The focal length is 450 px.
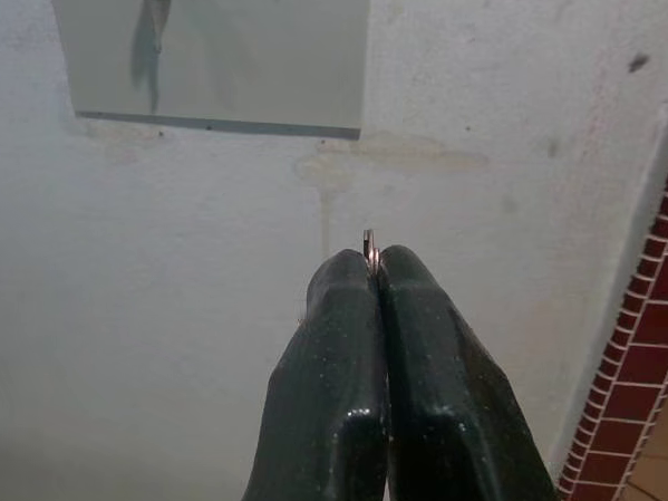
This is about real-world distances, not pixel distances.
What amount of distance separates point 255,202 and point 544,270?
0.954ft

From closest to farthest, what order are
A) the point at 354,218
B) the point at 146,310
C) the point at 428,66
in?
the point at 428,66 → the point at 354,218 → the point at 146,310

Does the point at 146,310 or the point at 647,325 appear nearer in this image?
the point at 647,325

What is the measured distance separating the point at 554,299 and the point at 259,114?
0.337m

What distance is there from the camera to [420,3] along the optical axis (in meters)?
0.359

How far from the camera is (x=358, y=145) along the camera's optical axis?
0.413m

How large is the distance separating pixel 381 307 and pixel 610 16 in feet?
1.271

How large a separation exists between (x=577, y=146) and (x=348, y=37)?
217mm

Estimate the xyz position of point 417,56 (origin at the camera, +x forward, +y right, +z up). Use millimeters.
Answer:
(376, 70, 163)

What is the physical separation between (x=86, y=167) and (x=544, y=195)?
45.7 centimetres

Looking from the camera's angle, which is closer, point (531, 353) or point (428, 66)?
point (428, 66)

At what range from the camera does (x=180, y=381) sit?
570mm

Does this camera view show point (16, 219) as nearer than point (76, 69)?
No

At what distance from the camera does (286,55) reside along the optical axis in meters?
0.387

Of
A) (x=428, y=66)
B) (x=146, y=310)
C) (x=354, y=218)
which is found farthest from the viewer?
(x=146, y=310)

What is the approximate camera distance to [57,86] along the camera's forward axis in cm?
43.6

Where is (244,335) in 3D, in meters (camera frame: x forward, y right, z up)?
(0.526, -0.104, -0.099)

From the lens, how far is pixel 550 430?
0.510 meters

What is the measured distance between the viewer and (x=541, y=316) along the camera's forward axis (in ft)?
1.497

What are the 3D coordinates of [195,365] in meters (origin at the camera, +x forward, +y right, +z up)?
(0.556, -0.171, -0.142)

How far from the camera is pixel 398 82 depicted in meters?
0.386

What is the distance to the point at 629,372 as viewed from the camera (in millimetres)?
436

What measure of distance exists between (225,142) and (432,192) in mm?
203
